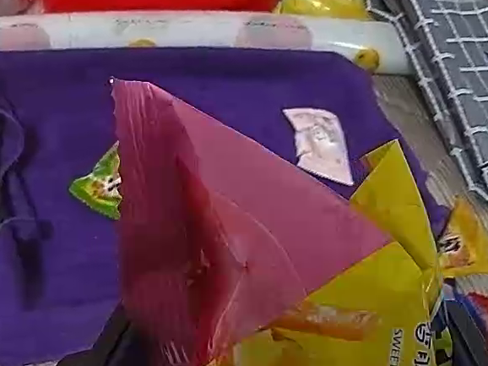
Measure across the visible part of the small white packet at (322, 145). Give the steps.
Physical size ≈ 4.5 cm
Opposite edges: (296, 153), (346, 139)
Size in the image = √((346 − 296)² + (153 − 139)²) = 52 px
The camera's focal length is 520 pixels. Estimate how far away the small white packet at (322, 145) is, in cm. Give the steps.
Depth = focal length × physical size ÷ size in the image = 520 × 4.5 ÷ 52 = 45.0 cm
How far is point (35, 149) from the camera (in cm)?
33.1
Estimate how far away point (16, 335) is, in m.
0.235
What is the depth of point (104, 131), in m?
0.367
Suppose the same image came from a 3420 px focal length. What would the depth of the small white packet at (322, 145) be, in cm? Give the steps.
Depth = focal length × physical size ÷ size in the image = 3420 × 4.5 ÷ 52 = 296.0 cm
